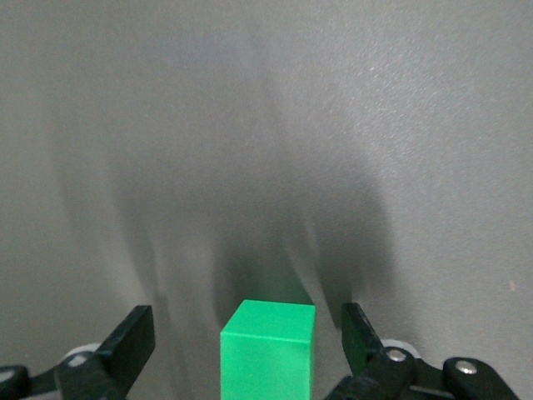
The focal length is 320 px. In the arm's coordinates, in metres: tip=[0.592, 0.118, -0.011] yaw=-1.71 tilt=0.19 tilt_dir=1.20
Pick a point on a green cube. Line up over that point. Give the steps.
Green cube: pixel (267, 337)
Spot straight below the gripper: (248, 325)
Error right in the picture ~ 0.018 m
Error up in the picture ~ 0.014 m, after correcting for the viewing angle (in raw pixels, the point is below the landing spot)
Picture right, in the arm's axes = (cos(yaw), sin(yaw)) = (cos(-1.71), sin(-1.71)) = (-0.139, -0.990)
Picture up, in the arm's axes = (-sin(yaw), cos(yaw)) = (0.990, -0.139)
Move = error right * picture right + error up * picture up = 0.018 * (-0.139, -0.990) + 0.014 * (0.990, -0.139) = (0.011, -0.020) m
New position = tip + move = (0.592, 0.118) + (0.011, -0.020) = (0.603, 0.098) m
Distance to move = sqrt(0.011**2 + (-0.020)**2) = 0.023 m
Lined up before the move (within 0.02 m)? 0.023 >= 0.02, so no
